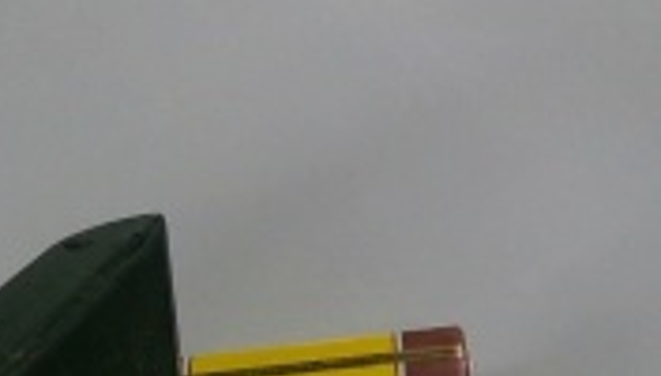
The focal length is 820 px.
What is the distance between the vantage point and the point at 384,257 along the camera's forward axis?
17.5 centimetres

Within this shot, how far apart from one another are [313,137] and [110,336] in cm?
12.3

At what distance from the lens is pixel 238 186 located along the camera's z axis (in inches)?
7.59

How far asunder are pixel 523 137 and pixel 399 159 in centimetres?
3.0

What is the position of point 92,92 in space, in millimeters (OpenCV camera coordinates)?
(-60, -25, 219)

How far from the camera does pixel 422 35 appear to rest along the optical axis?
215 millimetres

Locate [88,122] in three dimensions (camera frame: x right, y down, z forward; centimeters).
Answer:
(-5.9, -1.6, 21.2)

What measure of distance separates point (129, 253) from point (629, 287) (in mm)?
113

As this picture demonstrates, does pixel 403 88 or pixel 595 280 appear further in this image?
pixel 403 88

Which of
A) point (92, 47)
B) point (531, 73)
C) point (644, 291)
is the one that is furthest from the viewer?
point (92, 47)

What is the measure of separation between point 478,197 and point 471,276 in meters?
0.021

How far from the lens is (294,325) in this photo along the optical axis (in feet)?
0.550

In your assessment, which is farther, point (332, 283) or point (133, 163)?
point (133, 163)

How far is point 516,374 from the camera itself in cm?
15.3

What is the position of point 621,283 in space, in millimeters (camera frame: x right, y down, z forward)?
(60, 20, 162)

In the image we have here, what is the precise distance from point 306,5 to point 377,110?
0.151 ft

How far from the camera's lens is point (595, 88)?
19.6cm

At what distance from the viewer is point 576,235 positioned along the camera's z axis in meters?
0.171

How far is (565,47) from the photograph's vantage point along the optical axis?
8.10 inches

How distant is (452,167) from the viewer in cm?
18.7

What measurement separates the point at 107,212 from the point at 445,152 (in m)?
0.079

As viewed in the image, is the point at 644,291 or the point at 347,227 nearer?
the point at 644,291

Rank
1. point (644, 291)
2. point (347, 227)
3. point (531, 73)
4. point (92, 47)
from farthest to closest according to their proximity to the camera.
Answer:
point (92, 47), point (531, 73), point (347, 227), point (644, 291)
